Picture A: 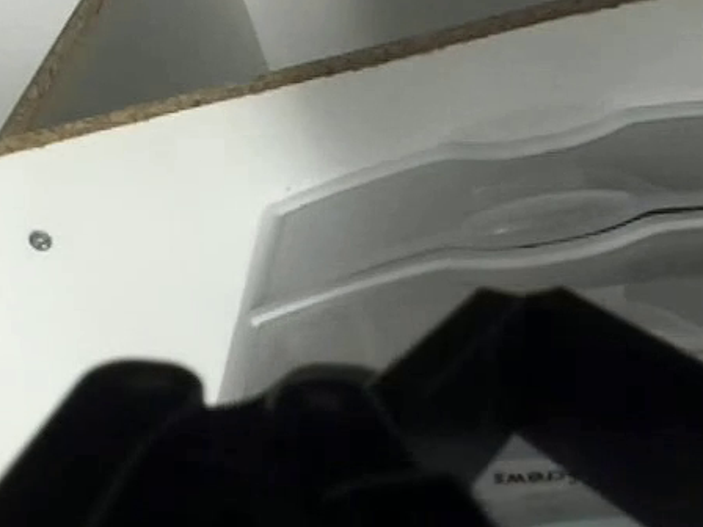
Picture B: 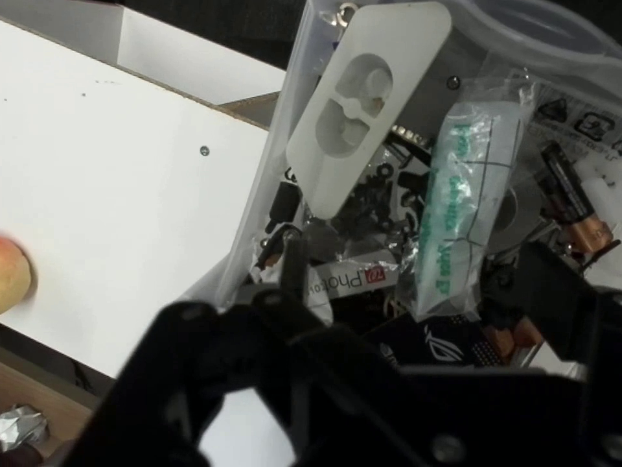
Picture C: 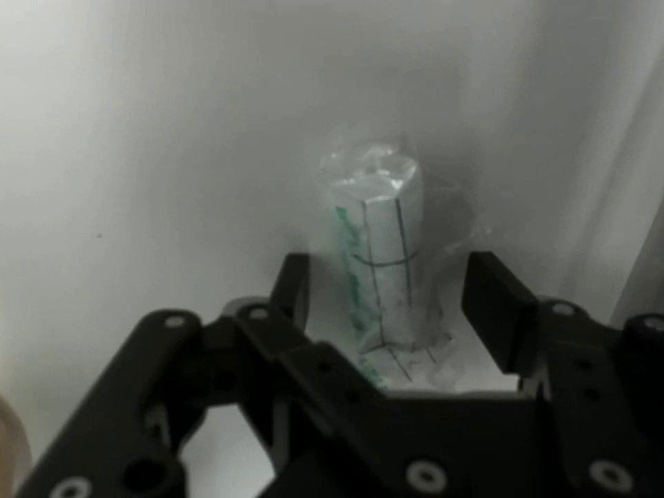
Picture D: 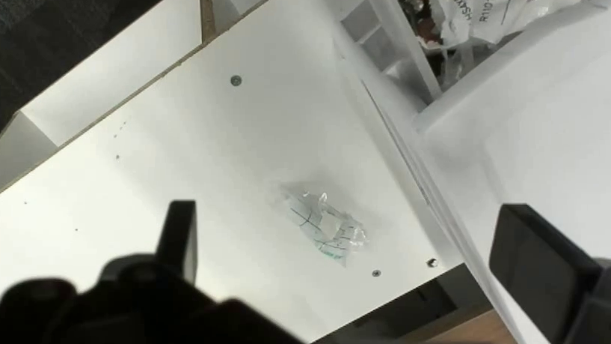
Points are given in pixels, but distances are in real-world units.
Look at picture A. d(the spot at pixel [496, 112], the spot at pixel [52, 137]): 136 millimeters
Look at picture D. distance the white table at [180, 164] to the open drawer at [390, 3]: 228 millimeters
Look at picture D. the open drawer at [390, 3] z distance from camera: 238 millimeters
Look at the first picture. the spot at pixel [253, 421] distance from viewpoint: 118 millimeters
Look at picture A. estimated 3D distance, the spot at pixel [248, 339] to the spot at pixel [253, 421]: 185 millimeters
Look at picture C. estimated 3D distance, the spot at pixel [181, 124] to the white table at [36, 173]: 41 millimeters
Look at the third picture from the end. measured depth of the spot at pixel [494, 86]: 181 millimeters
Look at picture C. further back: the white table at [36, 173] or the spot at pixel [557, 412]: the white table at [36, 173]
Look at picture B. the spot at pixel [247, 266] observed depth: 218 millimeters
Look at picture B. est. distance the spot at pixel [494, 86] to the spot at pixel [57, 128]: 349 millimeters
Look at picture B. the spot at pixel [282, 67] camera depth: 629 millimeters
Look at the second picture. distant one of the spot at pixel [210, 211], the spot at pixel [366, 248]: the spot at pixel [210, 211]
